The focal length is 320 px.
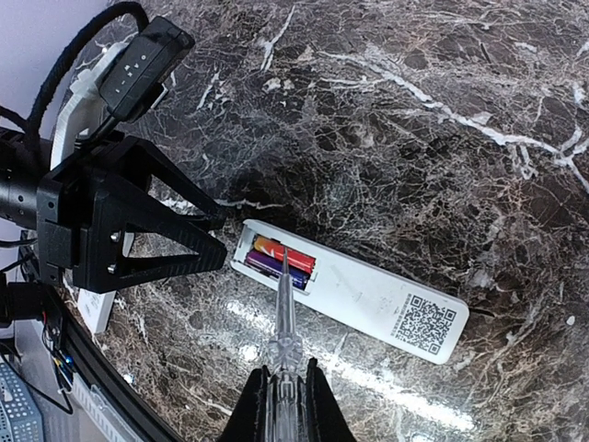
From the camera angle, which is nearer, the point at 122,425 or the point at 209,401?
the point at 209,401

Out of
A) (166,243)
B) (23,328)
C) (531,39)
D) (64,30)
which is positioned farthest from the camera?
(23,328)

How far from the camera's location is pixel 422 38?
180 millimetres

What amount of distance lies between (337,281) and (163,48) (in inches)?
5.89

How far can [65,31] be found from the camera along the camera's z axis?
0.433 m

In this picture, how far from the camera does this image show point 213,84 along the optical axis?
0.265 meters

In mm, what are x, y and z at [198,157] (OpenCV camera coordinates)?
(-75, -56, 262)

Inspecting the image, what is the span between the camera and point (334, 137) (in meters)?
0.205

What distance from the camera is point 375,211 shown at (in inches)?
7.37

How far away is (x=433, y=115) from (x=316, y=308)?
138 mm

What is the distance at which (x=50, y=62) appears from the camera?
43.6 centimetres

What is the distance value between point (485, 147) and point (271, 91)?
0.161 meters

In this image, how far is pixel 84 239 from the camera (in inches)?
5.26

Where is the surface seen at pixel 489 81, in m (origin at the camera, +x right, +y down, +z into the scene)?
(0.129, -0.089, 0.158)

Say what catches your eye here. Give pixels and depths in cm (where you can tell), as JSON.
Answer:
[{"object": "QR code", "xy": [425, 322], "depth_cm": 14.7}, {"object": "clear-handled screwdriver", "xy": [285, 313]}]

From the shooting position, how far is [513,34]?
148 mm

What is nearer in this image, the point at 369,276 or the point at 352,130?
the point at 369,276

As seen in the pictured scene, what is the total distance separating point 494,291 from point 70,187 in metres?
0.228
